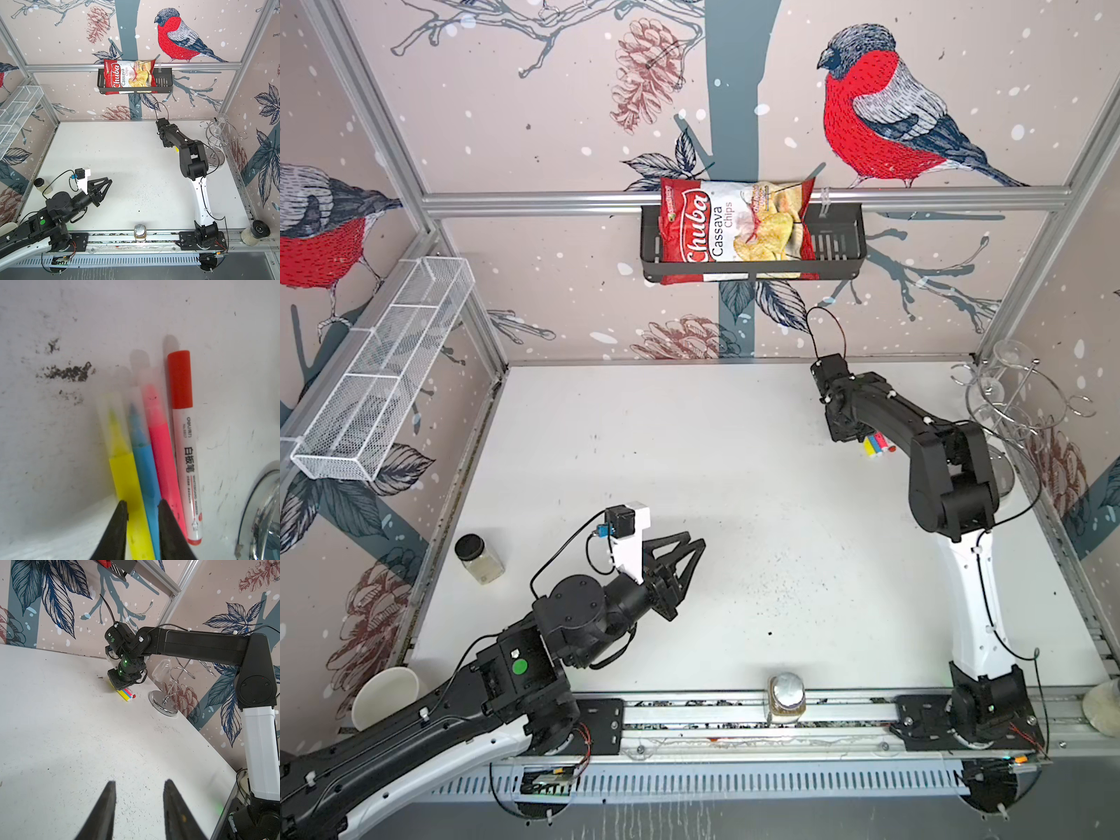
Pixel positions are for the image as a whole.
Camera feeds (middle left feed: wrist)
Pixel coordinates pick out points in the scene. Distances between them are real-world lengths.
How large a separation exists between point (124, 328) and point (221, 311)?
0.348ft

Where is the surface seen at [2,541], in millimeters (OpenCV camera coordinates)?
(-70, 57, 82)

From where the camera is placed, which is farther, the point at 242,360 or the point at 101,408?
the point at 242,360

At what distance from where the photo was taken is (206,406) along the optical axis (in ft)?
0.47

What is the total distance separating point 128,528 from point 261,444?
0.19m

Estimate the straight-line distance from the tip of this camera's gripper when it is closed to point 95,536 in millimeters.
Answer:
38

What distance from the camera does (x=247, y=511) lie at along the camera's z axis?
18.3 cm

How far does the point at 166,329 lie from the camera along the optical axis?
119 mm

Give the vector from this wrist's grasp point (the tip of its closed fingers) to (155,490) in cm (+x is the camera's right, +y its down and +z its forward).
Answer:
(0.9, -0.6, 0.9)

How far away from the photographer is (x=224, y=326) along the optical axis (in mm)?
149

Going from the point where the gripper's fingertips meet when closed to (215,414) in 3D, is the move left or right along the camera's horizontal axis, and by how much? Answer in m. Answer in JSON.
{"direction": "right", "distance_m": 0.071}

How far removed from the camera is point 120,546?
68mm

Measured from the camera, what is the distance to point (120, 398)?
0.339 ft

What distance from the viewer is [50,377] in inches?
3.42

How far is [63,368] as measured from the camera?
8.9 cm

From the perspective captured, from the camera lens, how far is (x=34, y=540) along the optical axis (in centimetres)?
8.8

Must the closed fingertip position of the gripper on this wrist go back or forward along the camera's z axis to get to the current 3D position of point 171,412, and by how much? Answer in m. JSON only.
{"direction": "forward", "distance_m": 0.029}

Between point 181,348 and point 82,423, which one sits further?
point 181,348

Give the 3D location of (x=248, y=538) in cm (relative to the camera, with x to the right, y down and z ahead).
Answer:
(12.3, 12.5, 17.6)

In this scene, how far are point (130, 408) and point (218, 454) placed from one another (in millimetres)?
107

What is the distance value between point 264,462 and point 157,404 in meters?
0.18

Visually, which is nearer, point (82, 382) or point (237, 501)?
point (82, 382)

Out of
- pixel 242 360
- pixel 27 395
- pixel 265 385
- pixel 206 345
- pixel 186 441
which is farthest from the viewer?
pixel 265 385

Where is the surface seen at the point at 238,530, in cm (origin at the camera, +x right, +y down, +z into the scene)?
(11.5, 11.9, 18.1)

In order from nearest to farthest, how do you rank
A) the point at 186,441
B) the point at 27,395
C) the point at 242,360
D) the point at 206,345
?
the point at 27,395, the point at 186,441, the point at 206,345, the point at 242,360

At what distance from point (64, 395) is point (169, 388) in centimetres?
7.5

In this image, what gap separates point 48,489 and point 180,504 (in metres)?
0.09
